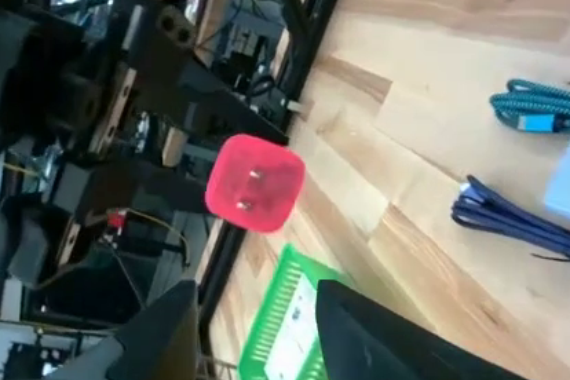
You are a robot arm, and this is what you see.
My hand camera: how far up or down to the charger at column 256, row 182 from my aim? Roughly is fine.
Up by 11 mm
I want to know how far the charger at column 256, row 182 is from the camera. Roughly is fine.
173 mm
